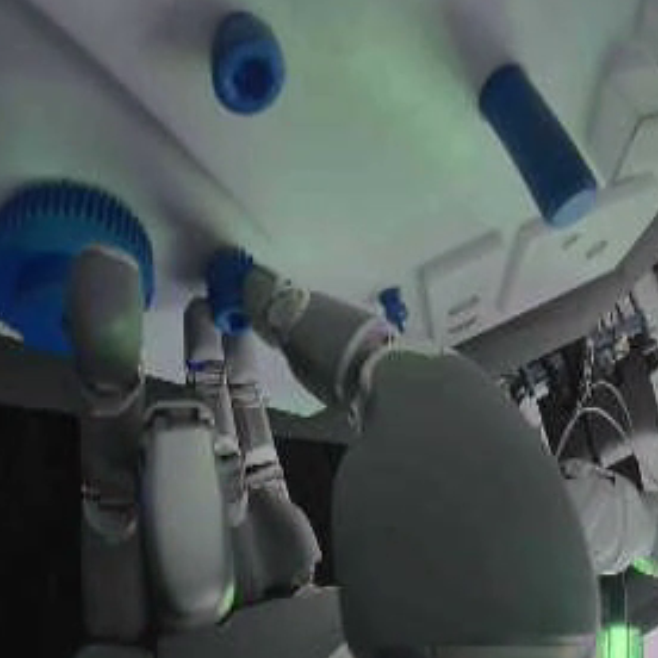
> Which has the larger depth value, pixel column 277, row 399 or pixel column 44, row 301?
Pixel column 277, row 399.
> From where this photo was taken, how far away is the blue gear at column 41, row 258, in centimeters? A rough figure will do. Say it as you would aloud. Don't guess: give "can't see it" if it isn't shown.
Seven centimetres.
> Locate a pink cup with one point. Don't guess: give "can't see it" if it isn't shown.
can't see it
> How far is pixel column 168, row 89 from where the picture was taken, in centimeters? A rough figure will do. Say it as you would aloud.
Six centimetres.
